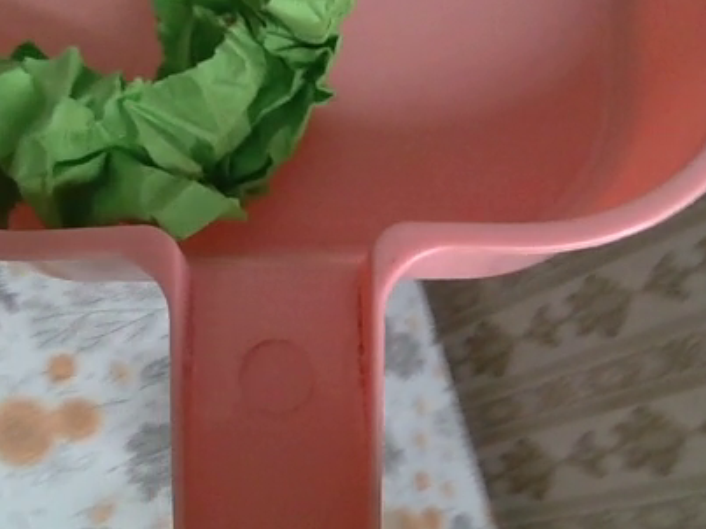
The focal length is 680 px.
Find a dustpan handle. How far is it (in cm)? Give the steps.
Location: (277, 337)
Opposite edges: (176, 499), (379, 498)
Span in the image = √((379 − 176)² + (499 − 498)²) = 203 px
Real span ≈ 2.3 cm
Distance from the camera = focal length × real span ÷ span in the image = 680 × 2.3 ÷ 203 = 7.7 cm
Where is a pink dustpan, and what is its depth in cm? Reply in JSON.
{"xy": [557, 63], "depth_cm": 11.8}
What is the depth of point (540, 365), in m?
0.744
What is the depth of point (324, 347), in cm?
8.0
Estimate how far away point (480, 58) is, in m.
0.119
